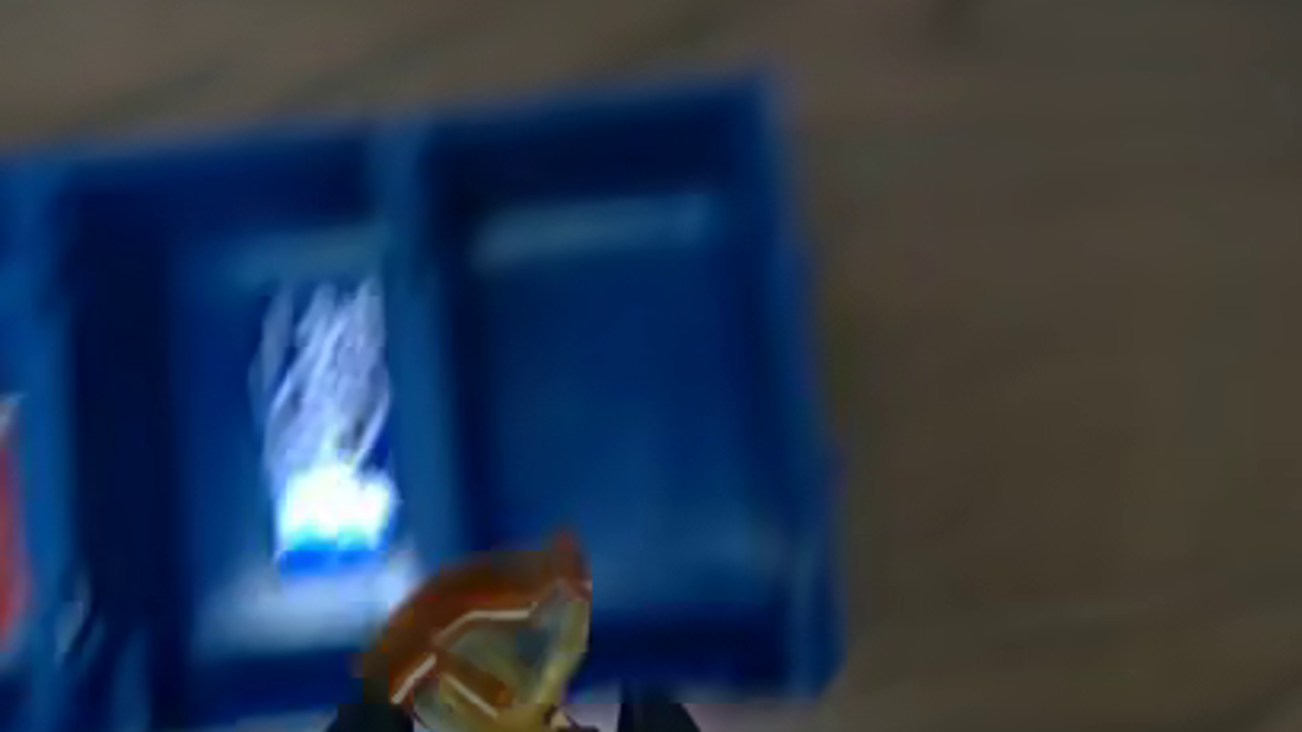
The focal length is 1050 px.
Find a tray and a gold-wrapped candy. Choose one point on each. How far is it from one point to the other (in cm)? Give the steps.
Tray: pixel (622, 393), depth: about 33.9 cm
Gold-wrapped candy: pixel (485, 647), depth: about 8.2 cm
Gap in the image plane: about 3.5 cm
Depth gap = 33.9 - 8.2 = 25.7 cm
Distance = sqrt(gap in the image plane^2 + depth gap^2) = sqrt(3.5^2 + 25.7^2) = 25.9 cm
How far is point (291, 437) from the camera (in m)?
0.29
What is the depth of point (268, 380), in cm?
30.2
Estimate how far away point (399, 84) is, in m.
0.36
